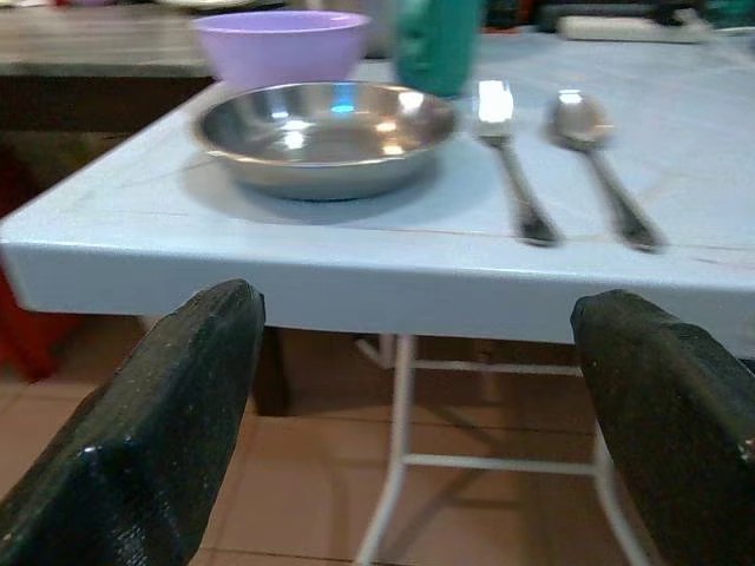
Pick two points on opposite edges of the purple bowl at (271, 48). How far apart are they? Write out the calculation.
Real size ≈ 12.4 cm
Endpoints: (206, 53), (364, 42)
Size in the image = √((364 - 206)² + (53 - 42)²) = 158 px
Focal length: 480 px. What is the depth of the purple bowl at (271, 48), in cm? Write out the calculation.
Depth = focal length × real size / size in the image = 480 × 12.4 / 158 = 37.7 cm
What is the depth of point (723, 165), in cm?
31.4
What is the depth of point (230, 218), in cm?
25.2
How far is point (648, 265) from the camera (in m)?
0.217
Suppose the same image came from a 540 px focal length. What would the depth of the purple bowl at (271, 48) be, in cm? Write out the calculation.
Depth = focal length × real size / size in the image = 540 × 12.4 / 158 = 42.4 cm
